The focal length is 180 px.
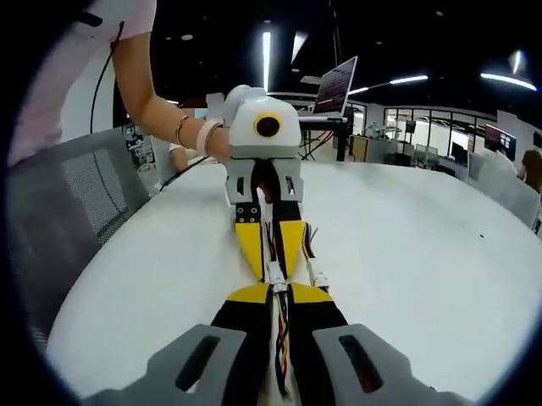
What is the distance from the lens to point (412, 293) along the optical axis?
0.106 metres

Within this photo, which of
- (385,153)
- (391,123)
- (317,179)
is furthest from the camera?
(391,123)

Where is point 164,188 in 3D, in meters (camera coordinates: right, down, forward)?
(-0.254, -0.040, 0.351)

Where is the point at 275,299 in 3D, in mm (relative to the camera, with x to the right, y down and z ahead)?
(0, 69, 120)

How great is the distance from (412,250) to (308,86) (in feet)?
21.235

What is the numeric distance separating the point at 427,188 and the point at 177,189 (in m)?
0.642

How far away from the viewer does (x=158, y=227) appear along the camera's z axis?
0.670ft

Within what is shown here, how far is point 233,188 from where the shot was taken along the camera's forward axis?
0.564 feet

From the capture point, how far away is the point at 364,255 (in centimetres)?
16.1

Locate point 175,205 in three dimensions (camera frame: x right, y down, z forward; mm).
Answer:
(-167, 0, 266)

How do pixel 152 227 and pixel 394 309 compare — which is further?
pixel 152 227

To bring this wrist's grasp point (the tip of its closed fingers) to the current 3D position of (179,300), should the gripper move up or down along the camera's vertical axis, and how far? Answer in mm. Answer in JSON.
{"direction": "down", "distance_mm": 19}

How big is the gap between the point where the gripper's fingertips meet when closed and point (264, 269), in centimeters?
2.5

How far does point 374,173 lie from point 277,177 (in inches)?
16.03

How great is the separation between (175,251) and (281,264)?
4.49 inches

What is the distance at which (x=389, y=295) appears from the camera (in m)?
0.111

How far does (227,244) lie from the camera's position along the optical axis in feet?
0.595

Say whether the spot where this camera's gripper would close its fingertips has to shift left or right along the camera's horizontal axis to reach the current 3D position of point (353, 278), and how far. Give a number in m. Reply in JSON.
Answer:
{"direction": "right", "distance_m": 0.055}

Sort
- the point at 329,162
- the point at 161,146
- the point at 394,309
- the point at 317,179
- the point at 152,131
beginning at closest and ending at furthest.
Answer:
1. the point at 394,309
2. the point at 152,131
3. the point at 317,179
4. the point at 329,162
5. the point at 161,146

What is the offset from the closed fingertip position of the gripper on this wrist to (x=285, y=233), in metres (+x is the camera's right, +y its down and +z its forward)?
(-0.003, -0.032, 0.022)

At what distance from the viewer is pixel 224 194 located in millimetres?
310

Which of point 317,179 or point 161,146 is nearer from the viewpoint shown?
point 317,179

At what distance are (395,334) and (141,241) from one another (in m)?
0.273

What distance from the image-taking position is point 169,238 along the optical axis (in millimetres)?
185

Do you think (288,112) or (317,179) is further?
(317,179)

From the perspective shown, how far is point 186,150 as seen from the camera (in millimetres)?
962

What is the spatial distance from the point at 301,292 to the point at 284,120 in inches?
5.76
